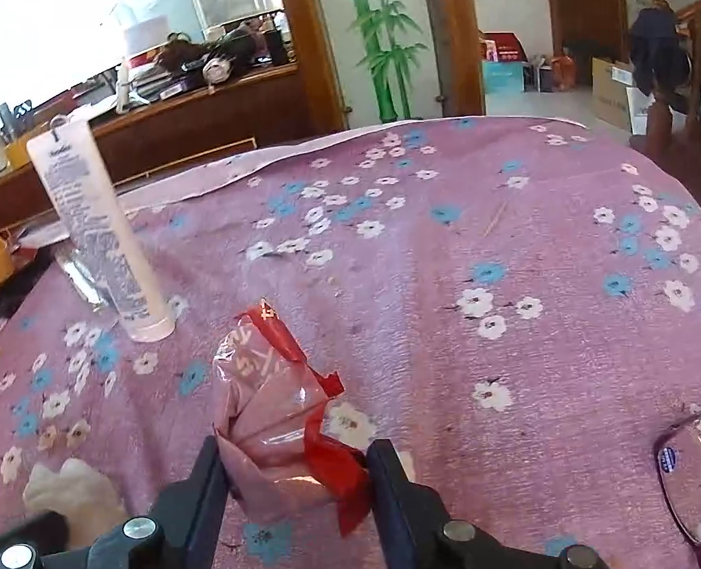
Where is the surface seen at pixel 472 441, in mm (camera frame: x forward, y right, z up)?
(182, 59, -71)

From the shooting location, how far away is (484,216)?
0.332 meters

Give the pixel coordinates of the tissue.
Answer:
(76, 490)

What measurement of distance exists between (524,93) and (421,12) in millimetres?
3205

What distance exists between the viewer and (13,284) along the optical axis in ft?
1.154

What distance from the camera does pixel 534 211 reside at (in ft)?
1.064

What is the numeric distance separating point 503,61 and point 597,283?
148.69 inches

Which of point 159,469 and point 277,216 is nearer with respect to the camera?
point 159,469

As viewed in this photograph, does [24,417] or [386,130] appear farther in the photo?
[386,130]

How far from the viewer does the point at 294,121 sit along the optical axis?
66.9 centimetres

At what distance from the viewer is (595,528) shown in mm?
136

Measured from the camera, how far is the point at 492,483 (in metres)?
0.164

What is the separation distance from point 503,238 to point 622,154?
20.9cm

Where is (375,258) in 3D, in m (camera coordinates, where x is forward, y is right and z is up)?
(0.305, 0.018, 0.019)

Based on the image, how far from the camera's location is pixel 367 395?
20.5 cm

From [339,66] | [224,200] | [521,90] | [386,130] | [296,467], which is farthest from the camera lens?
[521,90]

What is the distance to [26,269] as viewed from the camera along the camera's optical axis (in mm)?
373

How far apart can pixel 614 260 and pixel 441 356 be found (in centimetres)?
15.9
